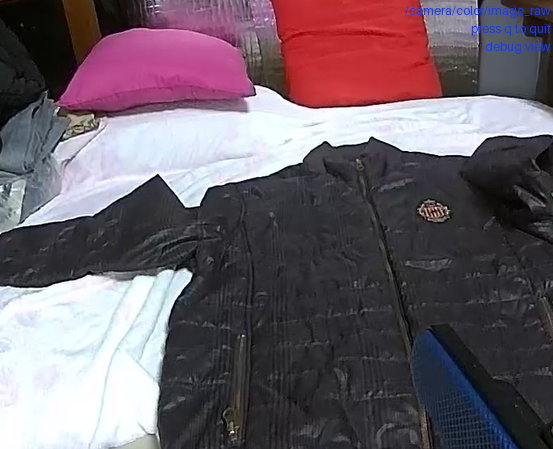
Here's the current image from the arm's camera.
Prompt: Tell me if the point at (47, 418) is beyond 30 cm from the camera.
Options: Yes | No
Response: Yes

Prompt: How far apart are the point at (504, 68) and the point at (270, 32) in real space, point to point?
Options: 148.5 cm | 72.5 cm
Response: 72.5 cm

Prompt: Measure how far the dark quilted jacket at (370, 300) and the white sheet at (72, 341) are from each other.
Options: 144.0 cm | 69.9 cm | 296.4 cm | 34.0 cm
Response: 34.0 cm

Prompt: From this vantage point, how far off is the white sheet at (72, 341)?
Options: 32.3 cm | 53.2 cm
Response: 53.2 cm

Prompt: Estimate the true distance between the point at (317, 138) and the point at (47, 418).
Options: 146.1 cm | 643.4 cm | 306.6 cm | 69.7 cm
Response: 69.7 cm

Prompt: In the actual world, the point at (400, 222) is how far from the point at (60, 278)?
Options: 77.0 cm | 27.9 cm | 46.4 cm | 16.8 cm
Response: 46.4 cm

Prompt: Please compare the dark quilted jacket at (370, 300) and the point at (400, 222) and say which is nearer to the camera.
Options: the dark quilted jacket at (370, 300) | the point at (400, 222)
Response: the dark quilted jacket at (370, 300)

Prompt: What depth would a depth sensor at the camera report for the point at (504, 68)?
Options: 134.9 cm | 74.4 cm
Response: 134.9 cm

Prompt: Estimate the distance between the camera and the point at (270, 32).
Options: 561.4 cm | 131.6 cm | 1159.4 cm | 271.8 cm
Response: 131.6 cm

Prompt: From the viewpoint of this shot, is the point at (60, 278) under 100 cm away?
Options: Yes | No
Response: Yes

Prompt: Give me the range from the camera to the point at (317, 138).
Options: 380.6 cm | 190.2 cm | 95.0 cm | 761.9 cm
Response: 95.0 cm

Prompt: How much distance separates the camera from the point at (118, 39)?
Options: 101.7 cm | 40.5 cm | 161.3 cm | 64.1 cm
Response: 101.7 cm

